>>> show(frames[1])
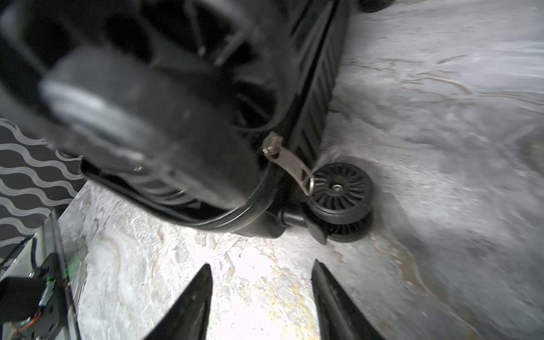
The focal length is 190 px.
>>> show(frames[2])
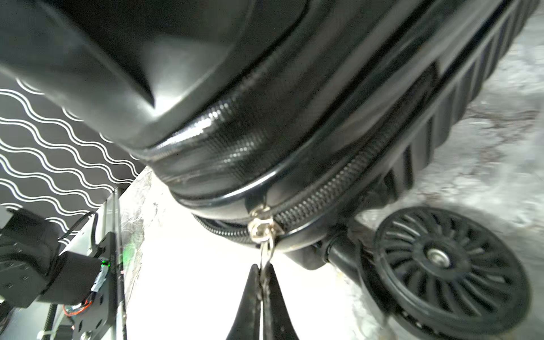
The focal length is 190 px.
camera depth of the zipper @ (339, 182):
7.9 centimetres
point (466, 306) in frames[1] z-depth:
12.3 centimetres
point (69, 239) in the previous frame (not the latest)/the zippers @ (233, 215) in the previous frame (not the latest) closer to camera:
The zippers @ (233, 215) in the previous frame (not the latest)
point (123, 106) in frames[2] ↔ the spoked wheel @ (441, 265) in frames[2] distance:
14.5 centimetres
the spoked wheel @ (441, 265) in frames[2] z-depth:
9.1 centimetres
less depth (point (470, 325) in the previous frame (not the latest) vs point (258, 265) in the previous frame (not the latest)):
Point (470, 325) in the previous frame (not the latest)
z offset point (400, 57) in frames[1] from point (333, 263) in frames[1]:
6.6 centimetres
